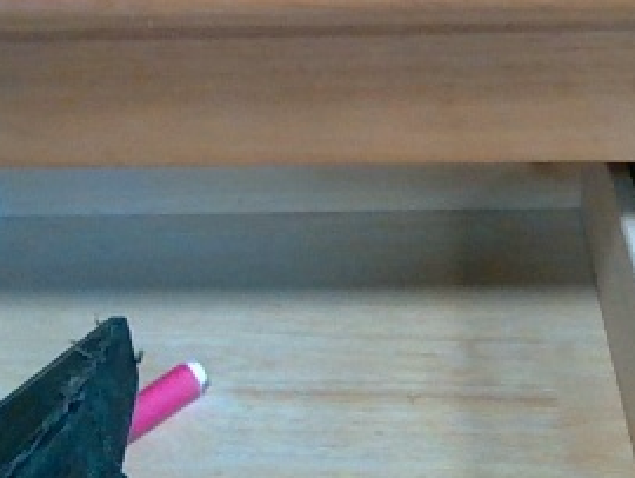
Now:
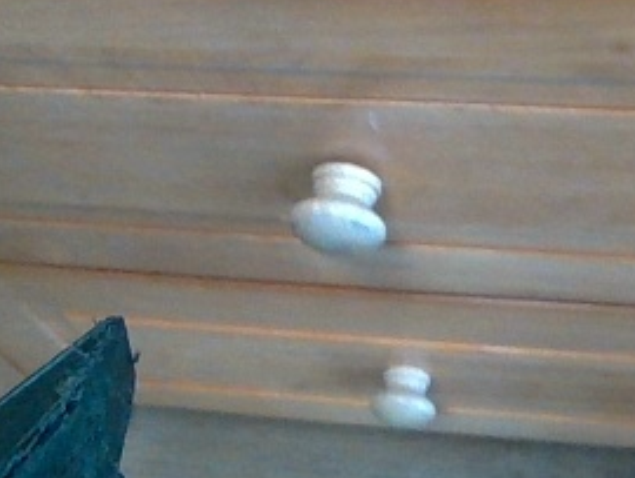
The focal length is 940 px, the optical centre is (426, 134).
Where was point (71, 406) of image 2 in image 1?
on the gripper
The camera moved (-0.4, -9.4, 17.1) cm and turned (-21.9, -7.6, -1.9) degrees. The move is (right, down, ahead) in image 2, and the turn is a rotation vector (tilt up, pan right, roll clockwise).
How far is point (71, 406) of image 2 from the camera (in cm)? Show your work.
Match in image 1: it moves with the camera, so can't triangulate
Depth by eye ~ 8.3 cm
